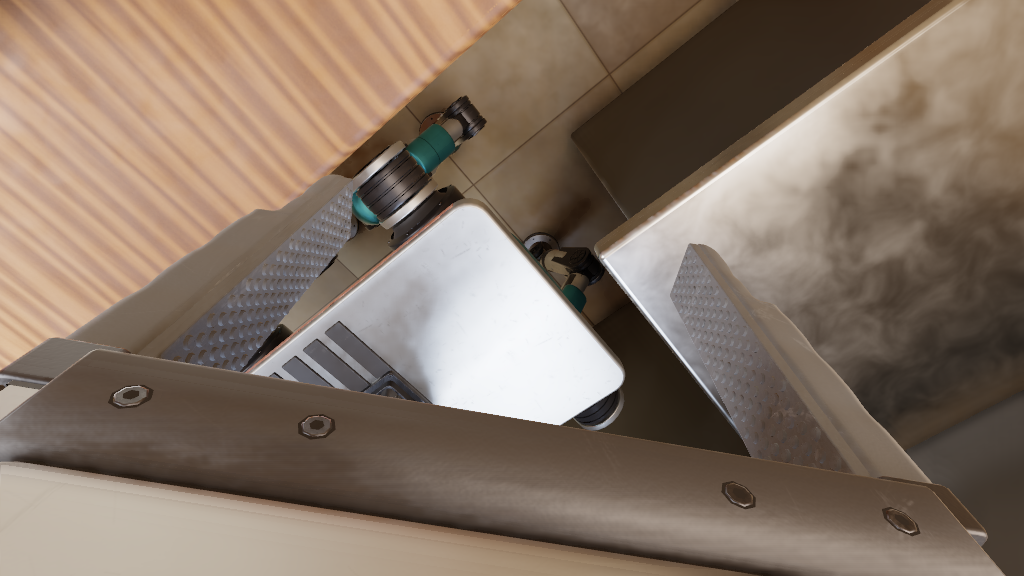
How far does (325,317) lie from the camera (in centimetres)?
69.4

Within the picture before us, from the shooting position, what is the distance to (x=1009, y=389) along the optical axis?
70.3cm

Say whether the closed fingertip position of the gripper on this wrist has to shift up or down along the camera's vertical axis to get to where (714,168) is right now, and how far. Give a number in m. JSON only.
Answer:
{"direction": "up", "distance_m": 0.107}

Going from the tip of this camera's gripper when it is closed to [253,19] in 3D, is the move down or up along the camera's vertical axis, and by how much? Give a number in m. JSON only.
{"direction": "up", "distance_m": 0.202}

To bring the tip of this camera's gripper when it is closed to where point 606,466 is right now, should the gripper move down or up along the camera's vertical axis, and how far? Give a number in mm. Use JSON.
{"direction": "down", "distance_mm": 44}

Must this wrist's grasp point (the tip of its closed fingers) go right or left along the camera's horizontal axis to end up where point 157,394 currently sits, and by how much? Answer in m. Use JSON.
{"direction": "left", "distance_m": 0.049}

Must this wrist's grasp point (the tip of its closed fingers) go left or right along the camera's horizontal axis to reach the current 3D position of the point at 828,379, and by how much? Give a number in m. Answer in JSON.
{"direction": "right", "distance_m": 0.074}

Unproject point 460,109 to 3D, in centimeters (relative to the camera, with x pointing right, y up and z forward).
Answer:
(-9.6, 33.1, 98.9)

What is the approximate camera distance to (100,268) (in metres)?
0.530

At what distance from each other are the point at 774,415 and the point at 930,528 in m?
0.053

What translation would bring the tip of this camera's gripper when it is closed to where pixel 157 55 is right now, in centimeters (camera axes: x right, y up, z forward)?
(-29.9, 17.6, 23.9)

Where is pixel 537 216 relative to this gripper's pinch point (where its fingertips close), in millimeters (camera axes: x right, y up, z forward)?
(62, 162, 1138)

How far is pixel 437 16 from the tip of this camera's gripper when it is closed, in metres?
0.319

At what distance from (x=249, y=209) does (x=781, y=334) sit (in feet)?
1.623

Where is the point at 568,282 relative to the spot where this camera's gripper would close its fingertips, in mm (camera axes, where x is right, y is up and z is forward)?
(118, -7, 928)

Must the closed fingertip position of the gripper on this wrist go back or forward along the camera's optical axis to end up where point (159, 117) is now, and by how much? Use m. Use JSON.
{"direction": "forward", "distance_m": 0.261}

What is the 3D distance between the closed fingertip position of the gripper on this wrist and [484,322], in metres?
0.506

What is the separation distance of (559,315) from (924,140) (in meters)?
0.437

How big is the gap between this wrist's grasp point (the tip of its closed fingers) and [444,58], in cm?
31.3

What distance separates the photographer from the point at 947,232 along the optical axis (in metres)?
0.596
